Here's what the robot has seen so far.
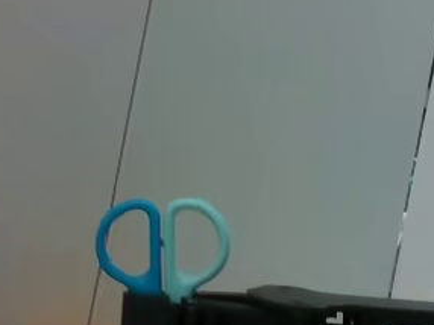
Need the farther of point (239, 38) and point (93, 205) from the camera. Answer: point (239, 38)
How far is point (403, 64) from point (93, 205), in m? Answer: 0.398
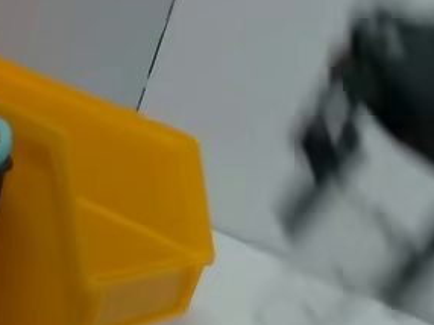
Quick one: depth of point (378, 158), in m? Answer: 0.839
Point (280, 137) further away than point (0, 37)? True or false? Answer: true
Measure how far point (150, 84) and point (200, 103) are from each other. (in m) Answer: 0.055
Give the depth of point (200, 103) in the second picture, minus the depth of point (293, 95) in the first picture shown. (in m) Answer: 0.191
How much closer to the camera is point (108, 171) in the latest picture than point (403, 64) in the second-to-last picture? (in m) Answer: 0.299
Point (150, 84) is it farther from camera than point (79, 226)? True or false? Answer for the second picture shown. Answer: true
